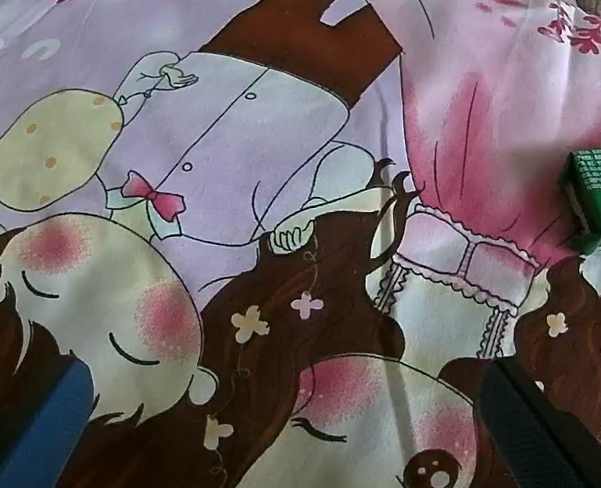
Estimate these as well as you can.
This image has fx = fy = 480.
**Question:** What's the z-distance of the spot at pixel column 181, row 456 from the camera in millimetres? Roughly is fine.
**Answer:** 148 mm

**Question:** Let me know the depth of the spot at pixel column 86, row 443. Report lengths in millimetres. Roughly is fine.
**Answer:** 145 mm

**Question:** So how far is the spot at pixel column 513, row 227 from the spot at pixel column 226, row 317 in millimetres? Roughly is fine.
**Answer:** 123 mm

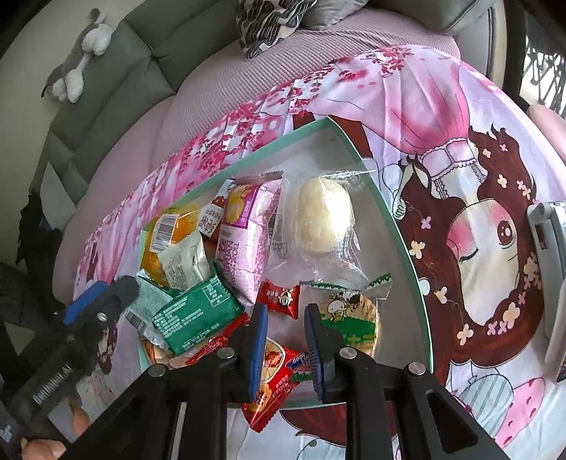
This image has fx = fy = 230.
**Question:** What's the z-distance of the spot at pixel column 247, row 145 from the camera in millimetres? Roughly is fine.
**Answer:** 286 mm

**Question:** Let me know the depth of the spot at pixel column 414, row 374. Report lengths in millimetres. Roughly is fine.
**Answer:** 56 mm

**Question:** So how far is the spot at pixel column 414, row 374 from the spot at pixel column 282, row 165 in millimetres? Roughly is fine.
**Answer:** 223 mm

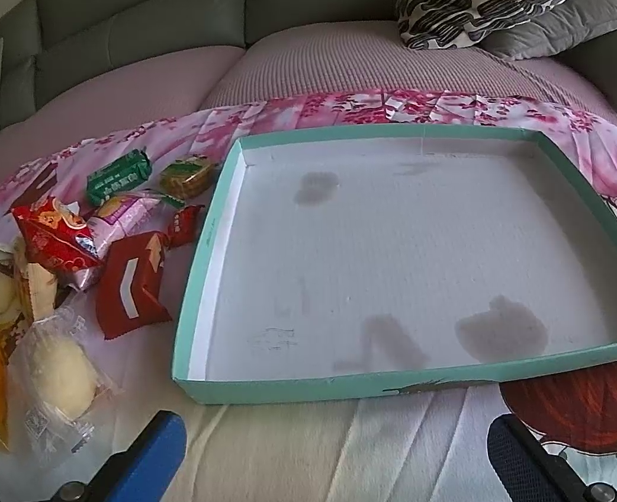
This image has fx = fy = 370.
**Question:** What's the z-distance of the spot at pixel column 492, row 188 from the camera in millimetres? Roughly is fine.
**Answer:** 276 mm

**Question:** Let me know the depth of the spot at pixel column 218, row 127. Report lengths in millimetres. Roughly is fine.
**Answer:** 417 mm

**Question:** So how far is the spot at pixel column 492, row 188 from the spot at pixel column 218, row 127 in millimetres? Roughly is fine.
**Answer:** 312 mm

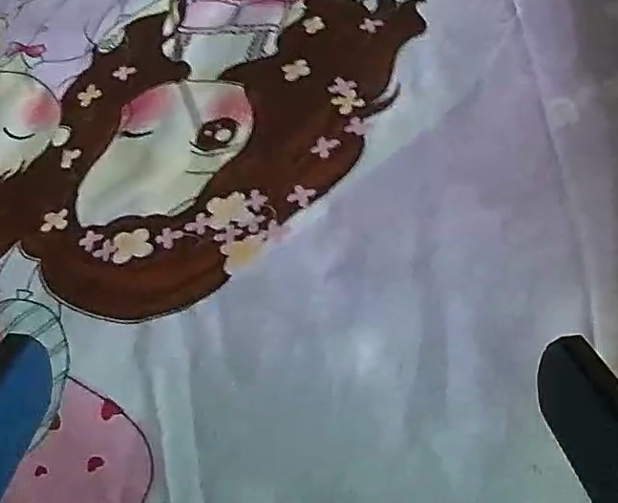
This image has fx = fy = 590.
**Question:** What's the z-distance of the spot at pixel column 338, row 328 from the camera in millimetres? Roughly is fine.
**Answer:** 200 mm

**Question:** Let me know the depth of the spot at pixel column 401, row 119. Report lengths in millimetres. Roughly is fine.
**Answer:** 239 mm

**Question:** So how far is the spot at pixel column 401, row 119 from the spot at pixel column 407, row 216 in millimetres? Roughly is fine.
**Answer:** 48 mm

